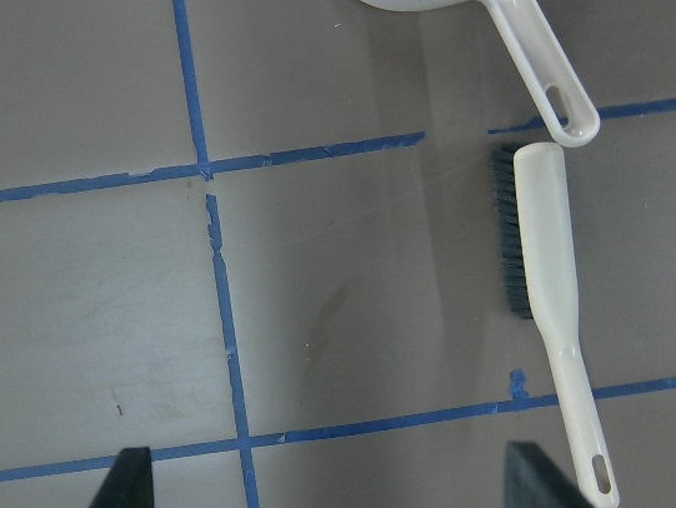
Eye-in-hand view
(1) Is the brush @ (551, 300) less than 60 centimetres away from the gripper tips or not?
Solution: Yes.
